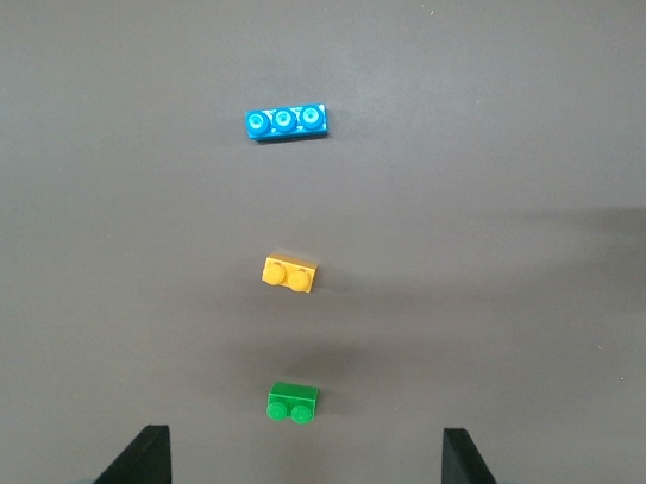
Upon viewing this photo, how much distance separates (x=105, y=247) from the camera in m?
0.62

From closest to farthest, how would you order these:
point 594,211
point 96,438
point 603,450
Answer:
point 594,211
point 603,450
point 96,438

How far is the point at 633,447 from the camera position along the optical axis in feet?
2.01

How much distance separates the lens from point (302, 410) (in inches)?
23.13

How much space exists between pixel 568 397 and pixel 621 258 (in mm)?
201

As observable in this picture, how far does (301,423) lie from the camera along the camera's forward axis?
0.64m

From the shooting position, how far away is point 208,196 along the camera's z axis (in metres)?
0.61

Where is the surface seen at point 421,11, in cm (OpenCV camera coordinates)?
(11.8, -27.5, 55.6)

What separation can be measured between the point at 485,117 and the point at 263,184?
290 mm

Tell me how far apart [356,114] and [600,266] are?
0.37m

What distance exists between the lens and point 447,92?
1.860ft

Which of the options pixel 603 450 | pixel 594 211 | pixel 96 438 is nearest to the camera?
pixel 594 211

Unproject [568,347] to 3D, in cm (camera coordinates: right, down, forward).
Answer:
(32.9, 14.2, 60.0)

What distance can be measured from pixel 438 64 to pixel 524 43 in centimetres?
10.4

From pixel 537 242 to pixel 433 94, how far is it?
0.752 ft

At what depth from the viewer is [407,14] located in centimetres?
55.8

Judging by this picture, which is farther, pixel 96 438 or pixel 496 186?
pixel 96 438

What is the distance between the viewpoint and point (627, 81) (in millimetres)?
550

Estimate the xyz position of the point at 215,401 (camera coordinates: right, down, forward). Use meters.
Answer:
(-0.151, 0.226, 0.646)

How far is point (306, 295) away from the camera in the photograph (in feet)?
2.02

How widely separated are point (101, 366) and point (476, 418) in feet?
1.74

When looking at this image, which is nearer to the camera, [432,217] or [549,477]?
[432,217]
